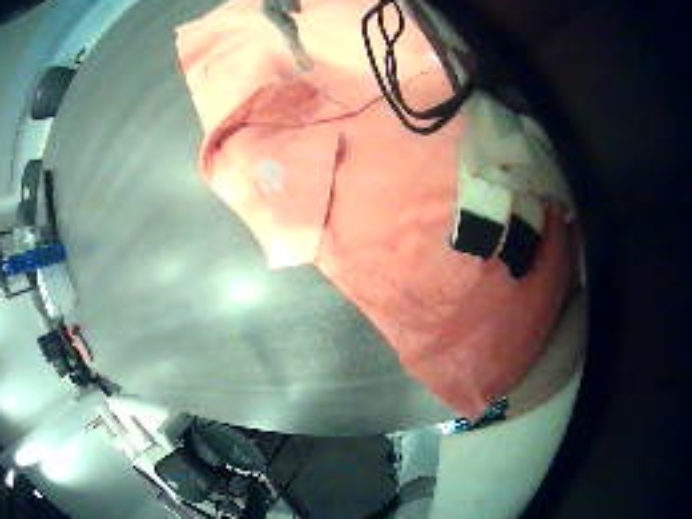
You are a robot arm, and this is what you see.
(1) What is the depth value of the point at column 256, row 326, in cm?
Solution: 22.4
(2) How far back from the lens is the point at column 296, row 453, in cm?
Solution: 125.0
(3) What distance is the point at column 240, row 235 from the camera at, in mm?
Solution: 208
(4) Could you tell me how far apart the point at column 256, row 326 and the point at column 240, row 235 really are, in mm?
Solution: 116
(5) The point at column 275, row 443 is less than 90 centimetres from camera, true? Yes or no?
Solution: no
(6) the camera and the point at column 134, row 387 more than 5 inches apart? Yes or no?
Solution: yes
